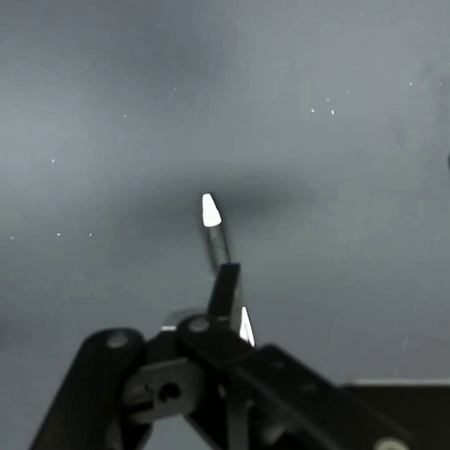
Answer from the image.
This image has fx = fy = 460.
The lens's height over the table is 28.4 cm.
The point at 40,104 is 0.0 cm above the table.
